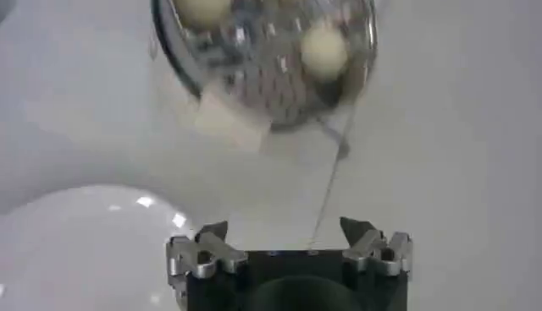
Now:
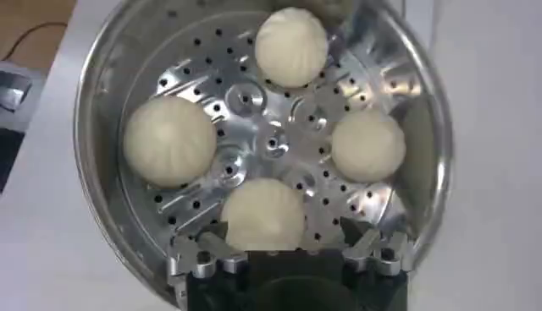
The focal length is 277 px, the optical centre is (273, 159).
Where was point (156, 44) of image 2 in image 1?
out of view
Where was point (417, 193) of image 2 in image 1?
[349, 83]
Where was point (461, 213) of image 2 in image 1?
[370, 143]
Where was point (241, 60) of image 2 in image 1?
out of view
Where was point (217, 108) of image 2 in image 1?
out of view
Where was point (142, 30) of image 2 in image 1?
out of view
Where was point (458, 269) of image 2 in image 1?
[361, 180]
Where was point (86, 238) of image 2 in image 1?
[81, 81]
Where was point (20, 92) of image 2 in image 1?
out of view
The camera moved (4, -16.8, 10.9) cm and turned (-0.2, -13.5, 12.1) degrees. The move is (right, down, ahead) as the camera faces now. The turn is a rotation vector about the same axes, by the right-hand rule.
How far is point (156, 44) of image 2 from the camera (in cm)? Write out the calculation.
In image 1: out of view, so can't triangulate
Depth ≈ 25.4 cm
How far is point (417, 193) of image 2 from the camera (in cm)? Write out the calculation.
In image 1: (349, 83)
Lens distortion: small
Corrected for the turn = (349, 83) rotated by (0.2, 13.5, -12.1) degrees = (405, 52)
Disparity in y = 52 - 193 = -141 px
Pixels from centre = 52 - 159 = -107 px
Depth = (focal length · move down - pixels from centre · move ahead) / disparity = (277 · (-16.8) - (-107) · 10.9) / (-141) = (-4653.6 - (-1166.3)) / (-141) = -3487.3 / (-141) = 24.7 cm
